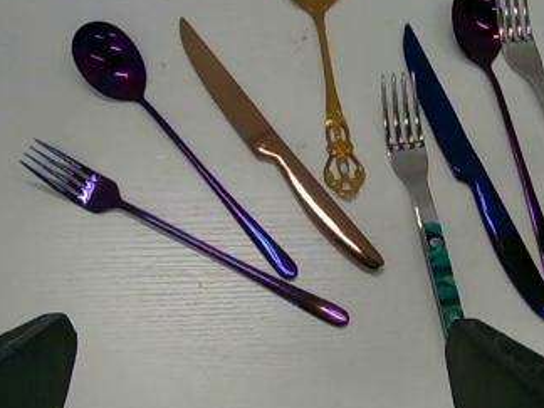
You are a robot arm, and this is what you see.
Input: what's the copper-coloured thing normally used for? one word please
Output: cutting
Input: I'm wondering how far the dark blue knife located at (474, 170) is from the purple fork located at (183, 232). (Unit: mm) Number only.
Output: 181
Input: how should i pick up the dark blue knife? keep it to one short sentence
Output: grab it by the handle and keep clear of the blade edge.
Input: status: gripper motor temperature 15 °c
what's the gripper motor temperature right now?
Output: 15 °c
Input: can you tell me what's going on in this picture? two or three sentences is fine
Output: a bunch of shiny cutlery is spread out on a pale, lightly textured surface. there are forks, spoons and knives in metallic purple, copper, gold, dark blue and silver, and some run out of the frame. two dark gripper fingers poke in at the bottom corners.
